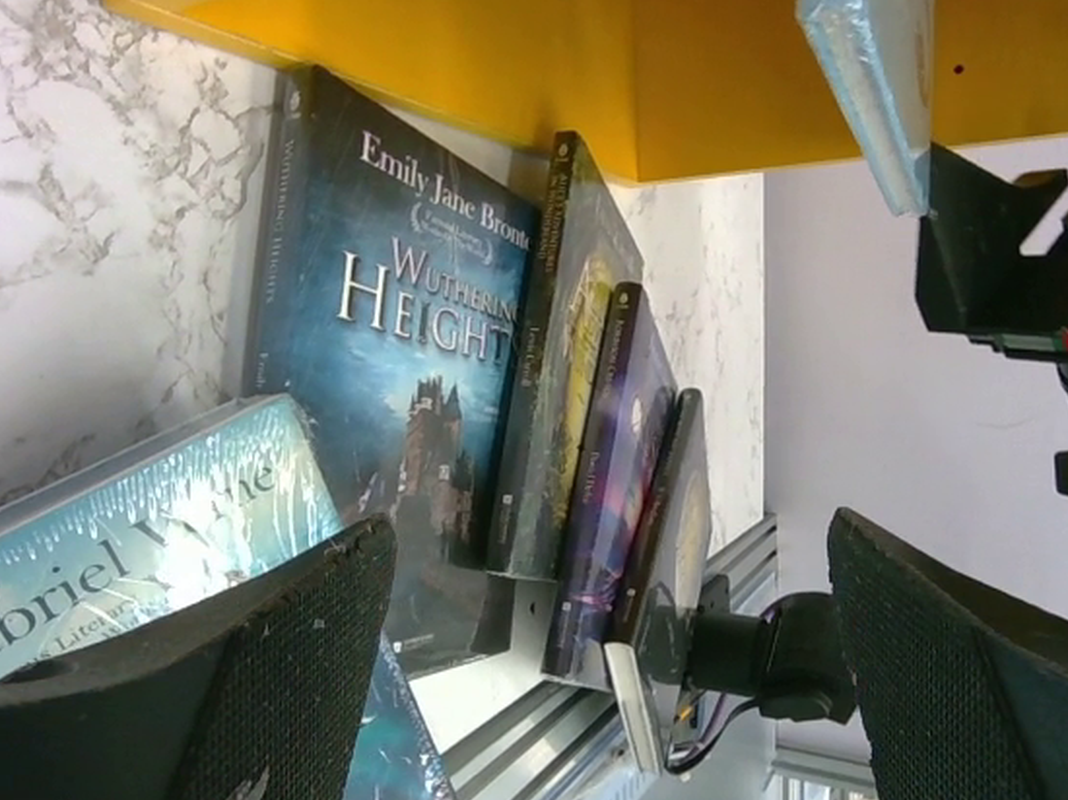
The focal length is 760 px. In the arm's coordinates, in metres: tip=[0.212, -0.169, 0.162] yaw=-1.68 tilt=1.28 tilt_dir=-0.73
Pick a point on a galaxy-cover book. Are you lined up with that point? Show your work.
Galaxy-cover book: pixel (632, 402)
Spot straight below the gripper: (225, 494)
Error right in the image ≈ 0.249 m
Error up in the image ≈ 0.032 m
Image right, in the arm's axes = (cos(yaw), sin(yaw)) = (cos(-1.68), sin(-1.68)) = (-0.109, -0.994)
Image up, in the arm's axes = (-sin(yaw), cos(yaw)) = (0.994, -0.109)
Move = error right × image right + error up × image up = 0.249 × (-0.109, -0.994) + 0.032 × (0.994, -0.109) = (0.005, -0.251) m
New position = tip + move = (0.212, -0.169) + (0.005, -0.251) = (0.217, -0.420) m
Distance to move = √(0.005² + (-0.251)²) = 0.251 m
Lined up (within 0.02 m)? 0.251 ≥ 0.02, so no
